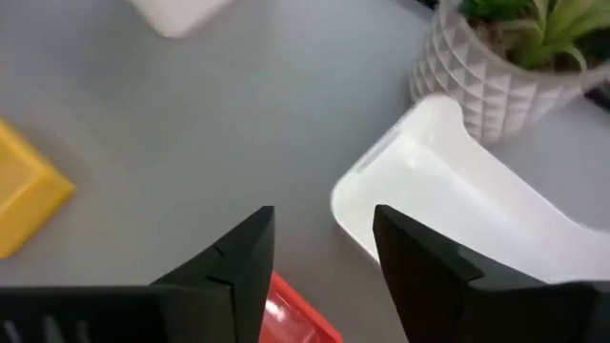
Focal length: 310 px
### Advance the TCP 36 centimetres along its approach direction: would it remain short of the white patterned pot at column 477, row 77? Answer yes or no.
No.

### Move the end effector until it points at the white patterned pot at column 477, row 77 — how far in each direction, sideways and vertical? (Unit: centimeters) Roughly is fine. Say it as you would aloud.
Right thirteen centimetres; up four centimetres.

